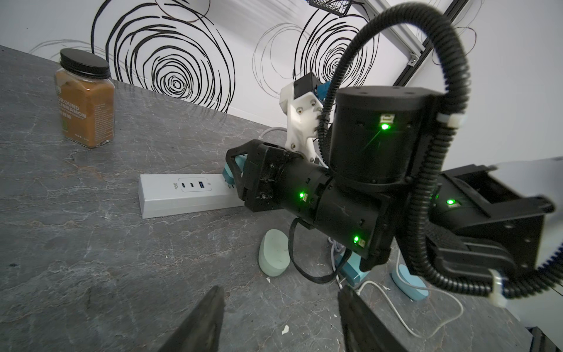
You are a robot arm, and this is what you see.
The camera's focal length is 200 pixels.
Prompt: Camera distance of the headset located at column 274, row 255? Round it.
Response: 26 centimetres

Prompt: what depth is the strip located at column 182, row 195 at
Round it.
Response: 25 centimetres

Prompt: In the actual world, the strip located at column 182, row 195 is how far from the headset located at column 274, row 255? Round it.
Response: 14 centimetres

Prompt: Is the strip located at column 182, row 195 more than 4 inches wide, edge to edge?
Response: No

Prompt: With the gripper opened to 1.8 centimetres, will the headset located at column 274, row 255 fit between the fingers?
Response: No

